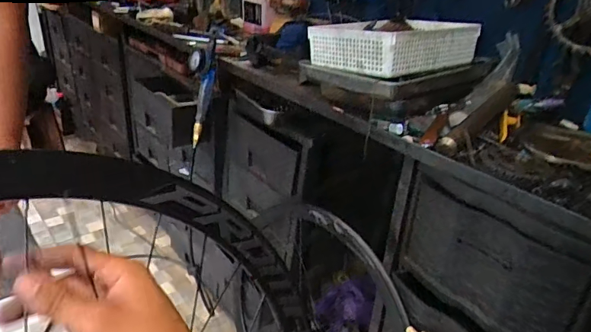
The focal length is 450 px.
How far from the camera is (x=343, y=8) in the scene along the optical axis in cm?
133.8

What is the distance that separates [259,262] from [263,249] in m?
0.014

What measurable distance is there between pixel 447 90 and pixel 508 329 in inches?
19.13

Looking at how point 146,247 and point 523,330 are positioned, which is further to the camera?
point 146,247

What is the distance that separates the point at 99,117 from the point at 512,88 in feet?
6.492

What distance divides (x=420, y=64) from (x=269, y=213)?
57.5 cm

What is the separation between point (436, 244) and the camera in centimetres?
84.0

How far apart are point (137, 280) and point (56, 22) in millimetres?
2451

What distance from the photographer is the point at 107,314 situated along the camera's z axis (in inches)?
11.78

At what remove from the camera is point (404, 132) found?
2.744ft

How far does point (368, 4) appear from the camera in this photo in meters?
1.220

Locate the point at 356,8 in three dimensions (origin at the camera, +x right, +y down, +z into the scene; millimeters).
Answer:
(173, -449, 1279)

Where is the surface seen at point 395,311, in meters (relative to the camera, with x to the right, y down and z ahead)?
(0.199, 0.289, 0.888)

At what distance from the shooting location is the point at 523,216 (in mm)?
684

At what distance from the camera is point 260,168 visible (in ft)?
4.058

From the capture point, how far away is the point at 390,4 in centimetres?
116.7

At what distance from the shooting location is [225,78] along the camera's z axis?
1.268m

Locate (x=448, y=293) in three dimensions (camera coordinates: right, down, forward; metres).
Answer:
(0.284, 0.236, 0.829)

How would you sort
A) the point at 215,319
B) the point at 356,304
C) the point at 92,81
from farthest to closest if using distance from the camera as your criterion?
the point at 92,81 > the point at 215,319 > the point at 356,304

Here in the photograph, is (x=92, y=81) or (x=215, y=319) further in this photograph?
(x=92, y=81)

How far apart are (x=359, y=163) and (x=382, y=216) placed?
11.9 centimetres

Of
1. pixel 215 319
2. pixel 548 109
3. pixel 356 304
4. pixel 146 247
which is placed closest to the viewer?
pixel 548 109

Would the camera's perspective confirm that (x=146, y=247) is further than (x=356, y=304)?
Yes
